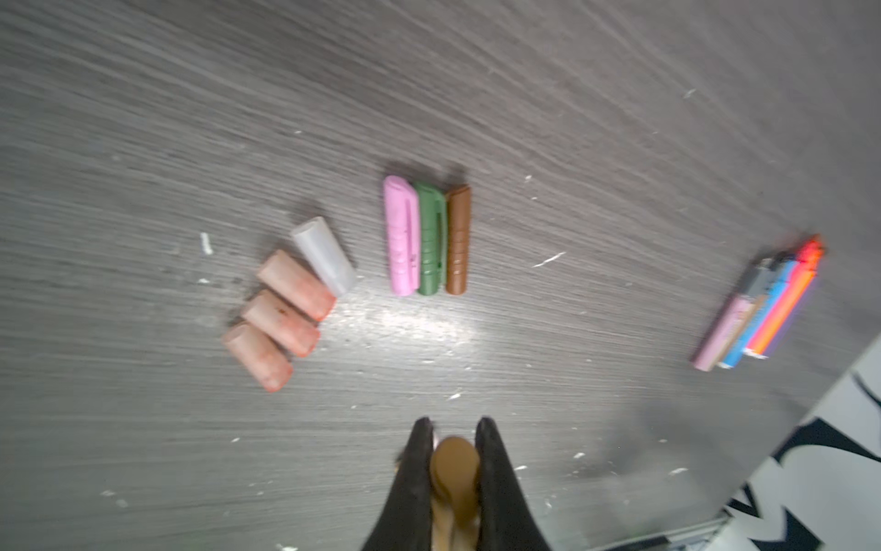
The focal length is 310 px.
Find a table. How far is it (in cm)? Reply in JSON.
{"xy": [142, 142], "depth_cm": 11.9}
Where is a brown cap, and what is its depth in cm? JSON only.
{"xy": [458, 241], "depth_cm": 16.4}
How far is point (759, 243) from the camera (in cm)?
27.1
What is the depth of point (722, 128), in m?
0.205
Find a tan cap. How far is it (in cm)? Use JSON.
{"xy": [456, 461], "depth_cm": 7.4}
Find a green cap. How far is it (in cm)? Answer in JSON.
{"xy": [431, 239], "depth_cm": 15.8}
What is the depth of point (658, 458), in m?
0.397
